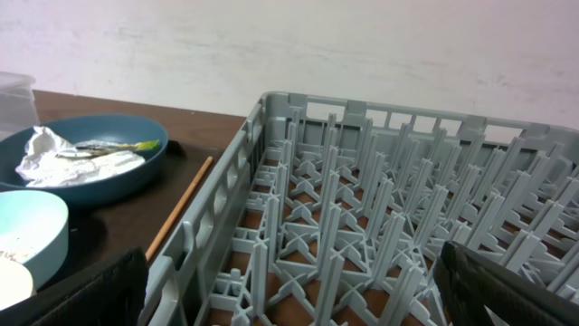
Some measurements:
Prompt: Of the right or left border of the picture, which does the light blue bowl near <33, 208> sit nearer to?
Response: Left.

Prompt: Of two statements, 'the light blue bowl near <33, 208> is left of the centre' and 'the light blue bowl near <33, 208> is right of the centre', which is false, the first or the second?
Response: The second.

